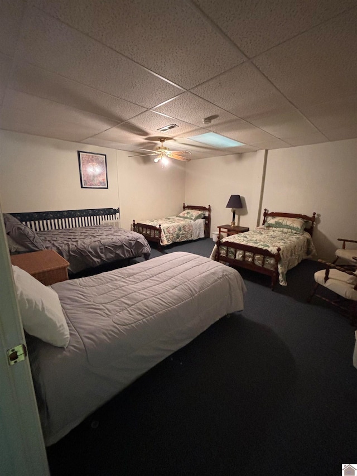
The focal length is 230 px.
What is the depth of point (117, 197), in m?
4.36
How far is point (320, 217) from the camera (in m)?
3.58
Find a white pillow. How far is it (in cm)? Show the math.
Location: (40, 309)
Opposite edges: (13, 265), (62, 346)
Size in the image = sqrt((62 - 13)**2 + (346 - 265)**2) = 95 px
Physical size ~ 47.9 cm
Distance = focal length * physical size / size in the image = 230 * 47.9 / 95 = 116.0 cm
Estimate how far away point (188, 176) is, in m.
5.50
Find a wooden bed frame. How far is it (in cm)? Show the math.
Location: (68, 218)
Opposite edges: (9, 214), (119, 216)
Size in the image = sqrt((119 - 9)**2 + (216 - 214)**2) = 110 px
Physical size ~ 178.1 cm
Distance = focal length * physical size / size in the image = 230 * 178.1 / 110 = 372.4 cm
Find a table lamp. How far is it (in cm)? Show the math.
Location: (234, 206)
Opposite edges: (232, 226), (235, 195)
Size in the image = sqrt((235 - 232)**2 + (226 - 195)**2) = 31 px
Physical size ~ 59.5 cm
Distance = focal length * physical size / size in the image = 230 * 59.5 / 31 = 441.5 cm
